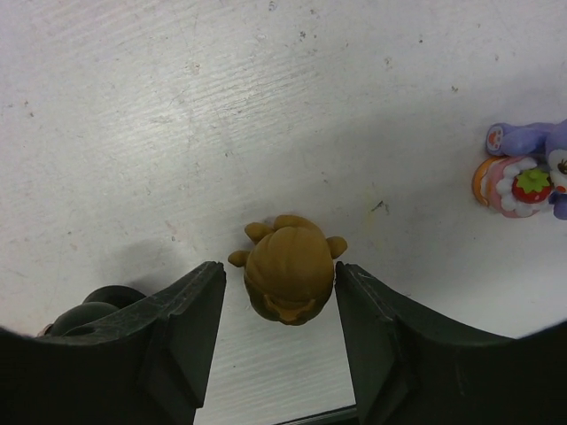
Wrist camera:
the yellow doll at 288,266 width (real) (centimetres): 3.6
